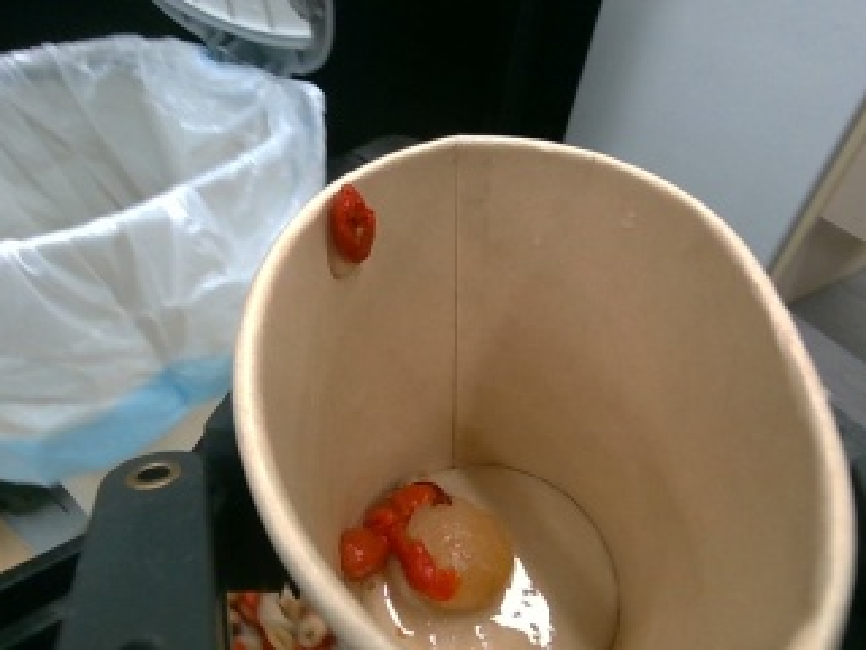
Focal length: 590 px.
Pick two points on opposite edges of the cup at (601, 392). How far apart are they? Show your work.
Actual size ≈ 6.9 cm
Edges: (234, 392), (821, 392)
Size in the image = 821 - 234 = 587 px
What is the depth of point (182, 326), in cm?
26.4
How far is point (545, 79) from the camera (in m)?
1.480
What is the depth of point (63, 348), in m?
0.240
